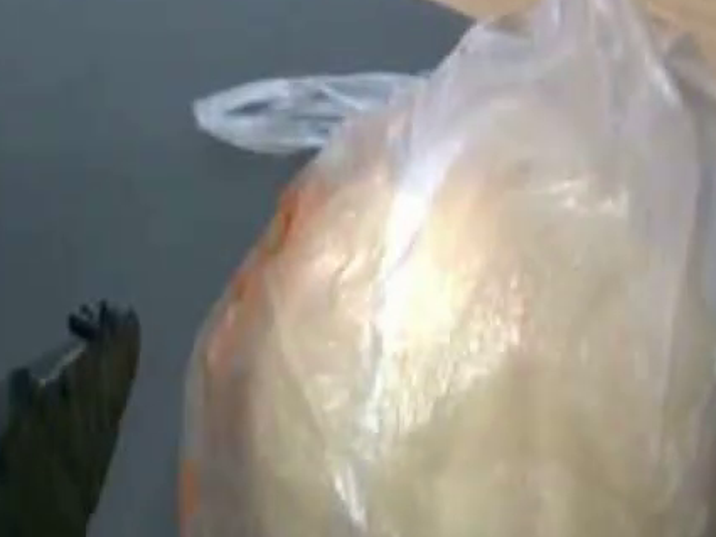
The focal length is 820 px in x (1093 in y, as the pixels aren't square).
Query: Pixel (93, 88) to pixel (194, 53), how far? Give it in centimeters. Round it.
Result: 3 cm.
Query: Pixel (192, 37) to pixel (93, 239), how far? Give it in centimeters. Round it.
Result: 6 cm.
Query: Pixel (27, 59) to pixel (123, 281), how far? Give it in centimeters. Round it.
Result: 8 cm.
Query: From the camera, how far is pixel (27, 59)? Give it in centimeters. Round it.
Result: 25 cm.
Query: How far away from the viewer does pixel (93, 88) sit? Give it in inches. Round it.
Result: 9 in.
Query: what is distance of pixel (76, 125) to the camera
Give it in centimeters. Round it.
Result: 23 cm.
